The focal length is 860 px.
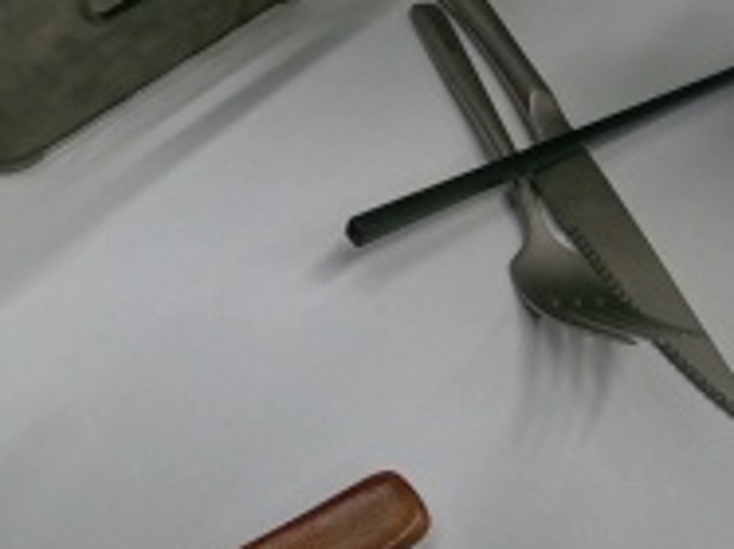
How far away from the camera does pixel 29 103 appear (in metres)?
0.222

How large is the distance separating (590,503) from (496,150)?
11.8 centimetres

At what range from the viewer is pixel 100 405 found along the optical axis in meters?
0.179

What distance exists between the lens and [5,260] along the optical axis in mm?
205

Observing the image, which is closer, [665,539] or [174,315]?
[665,539]

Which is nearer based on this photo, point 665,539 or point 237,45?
point 665,539

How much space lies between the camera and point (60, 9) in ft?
0.709

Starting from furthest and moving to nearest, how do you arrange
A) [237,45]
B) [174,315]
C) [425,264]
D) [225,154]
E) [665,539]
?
1. [237,45]
2. [225,154]
3. [425,264]
4. [174,315]
5. [665,539]

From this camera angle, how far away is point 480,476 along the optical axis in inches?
7.13

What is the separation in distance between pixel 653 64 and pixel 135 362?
221 mm

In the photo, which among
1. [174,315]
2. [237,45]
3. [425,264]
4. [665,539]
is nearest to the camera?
[665,539]

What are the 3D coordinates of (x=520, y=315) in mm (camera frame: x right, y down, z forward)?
(38, 11, 218)

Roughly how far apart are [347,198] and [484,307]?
0.052m

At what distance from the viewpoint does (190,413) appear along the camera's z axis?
0.181 m

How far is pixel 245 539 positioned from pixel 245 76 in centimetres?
16.5

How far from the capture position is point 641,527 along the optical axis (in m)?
0.178

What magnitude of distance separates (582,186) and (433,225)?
4.8cm

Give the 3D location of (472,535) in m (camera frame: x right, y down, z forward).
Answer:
(0.021, 0.052, 0.171)

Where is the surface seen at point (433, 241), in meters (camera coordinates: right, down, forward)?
(0.017, -0.009, 0.234)

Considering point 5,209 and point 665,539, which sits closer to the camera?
point 665,539

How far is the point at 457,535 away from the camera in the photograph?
170 mm

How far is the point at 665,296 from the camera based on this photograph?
0.739 ft
